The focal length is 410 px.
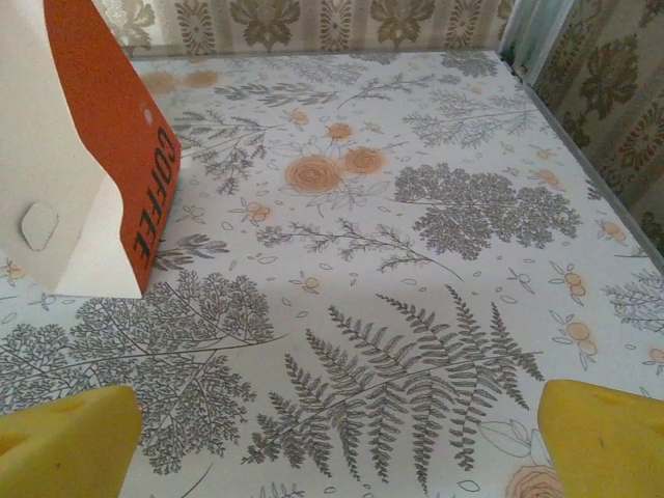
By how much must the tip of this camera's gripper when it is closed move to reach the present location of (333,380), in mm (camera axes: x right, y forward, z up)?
(-2, 115, -32)

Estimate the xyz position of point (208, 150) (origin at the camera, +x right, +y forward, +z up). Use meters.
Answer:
(-0.097, 0.308, 0.075)

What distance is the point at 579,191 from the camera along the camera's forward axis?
303 millimetres

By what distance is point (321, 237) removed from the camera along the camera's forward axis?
26.4cm

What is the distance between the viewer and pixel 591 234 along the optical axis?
0.911 feet

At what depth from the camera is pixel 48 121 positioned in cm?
23.5

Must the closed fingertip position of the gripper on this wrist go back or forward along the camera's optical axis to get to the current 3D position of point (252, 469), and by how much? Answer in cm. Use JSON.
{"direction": "forward", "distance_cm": 8.9}

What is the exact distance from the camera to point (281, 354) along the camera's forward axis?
0.215 m

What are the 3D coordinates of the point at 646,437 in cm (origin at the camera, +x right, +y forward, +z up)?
(5.1, 6.5, -3.1)

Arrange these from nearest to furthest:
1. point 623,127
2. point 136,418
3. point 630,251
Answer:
point 136,418, point 630,251, point 623,127

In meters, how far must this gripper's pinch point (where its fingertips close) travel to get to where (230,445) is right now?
0.120

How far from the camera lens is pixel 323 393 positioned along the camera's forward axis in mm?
204

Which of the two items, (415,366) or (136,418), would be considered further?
(415,366)

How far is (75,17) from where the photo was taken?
0.192 m

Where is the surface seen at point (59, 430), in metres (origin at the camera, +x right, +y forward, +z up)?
(-0.048, 0.070, -0.032)

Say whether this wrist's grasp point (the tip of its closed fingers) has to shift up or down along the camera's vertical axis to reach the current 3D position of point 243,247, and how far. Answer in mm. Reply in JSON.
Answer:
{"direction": "up", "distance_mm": 36}

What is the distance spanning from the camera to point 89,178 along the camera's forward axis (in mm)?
270

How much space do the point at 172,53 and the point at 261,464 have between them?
0.405 metres

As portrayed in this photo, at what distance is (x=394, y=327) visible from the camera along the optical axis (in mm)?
228

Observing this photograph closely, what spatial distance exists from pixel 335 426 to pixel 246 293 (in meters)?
0.090

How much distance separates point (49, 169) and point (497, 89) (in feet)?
1.211

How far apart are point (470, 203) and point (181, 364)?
0.215 m

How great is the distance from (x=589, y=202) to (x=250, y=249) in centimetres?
24.7

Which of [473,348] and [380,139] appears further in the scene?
[380,139]

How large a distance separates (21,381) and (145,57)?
332 millimetres

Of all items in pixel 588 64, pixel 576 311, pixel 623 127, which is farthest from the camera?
pixel 588 64

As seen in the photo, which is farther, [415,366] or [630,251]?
[630,251]
